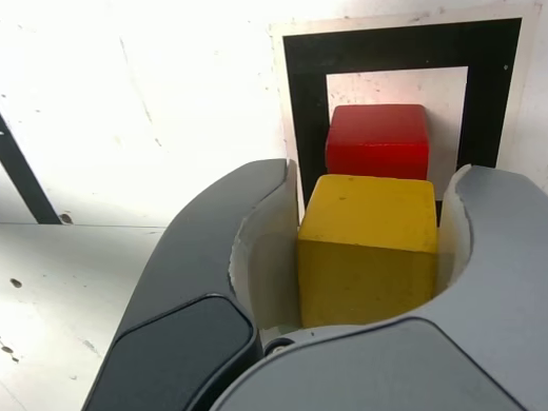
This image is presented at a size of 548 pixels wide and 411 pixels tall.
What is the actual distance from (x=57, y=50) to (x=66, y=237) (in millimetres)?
135

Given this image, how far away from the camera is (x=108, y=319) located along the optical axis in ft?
1.12

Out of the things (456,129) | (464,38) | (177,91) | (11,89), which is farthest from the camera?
(11,89)

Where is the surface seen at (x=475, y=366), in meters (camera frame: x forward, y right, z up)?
(0.054, 0.027, -0.022)

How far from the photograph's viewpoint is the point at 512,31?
15.9 centimetres

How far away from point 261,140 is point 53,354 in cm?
32.4

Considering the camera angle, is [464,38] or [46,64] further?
[46,64]

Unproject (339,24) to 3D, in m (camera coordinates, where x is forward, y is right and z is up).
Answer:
(0.173, 0.028, 0.077)

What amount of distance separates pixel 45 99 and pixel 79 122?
20mm

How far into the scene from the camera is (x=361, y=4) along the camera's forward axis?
0.546ft

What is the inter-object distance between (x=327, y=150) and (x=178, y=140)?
97mm

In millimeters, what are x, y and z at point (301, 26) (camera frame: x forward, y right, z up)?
(177, 12, 77)

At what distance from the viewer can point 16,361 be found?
1.386ft

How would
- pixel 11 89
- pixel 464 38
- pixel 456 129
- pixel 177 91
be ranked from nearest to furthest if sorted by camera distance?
pixel 464 38 → pixel 456 129 → pixel 177 91 → pixel 11 89

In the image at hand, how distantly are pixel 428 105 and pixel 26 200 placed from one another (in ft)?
0.84

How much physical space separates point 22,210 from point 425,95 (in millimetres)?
265

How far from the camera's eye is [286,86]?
0.638 ft

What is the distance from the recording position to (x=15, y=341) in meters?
0.40

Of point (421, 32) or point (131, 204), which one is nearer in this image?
point (421, 32)

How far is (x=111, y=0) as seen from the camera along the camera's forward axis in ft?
0.62

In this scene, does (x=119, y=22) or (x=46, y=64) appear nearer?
(x=119, y=22)

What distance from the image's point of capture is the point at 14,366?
430mm

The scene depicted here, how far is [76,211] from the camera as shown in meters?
0.28
